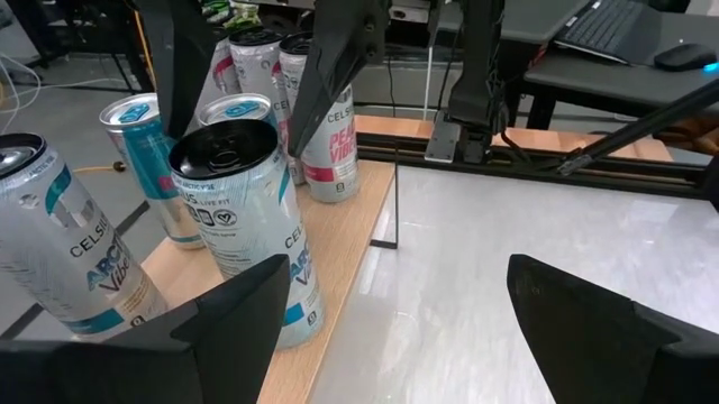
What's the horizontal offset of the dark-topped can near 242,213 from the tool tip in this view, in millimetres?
68 millimetres to the left, roughly.
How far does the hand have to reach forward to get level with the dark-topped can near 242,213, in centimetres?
Approximately 7 centimetres.
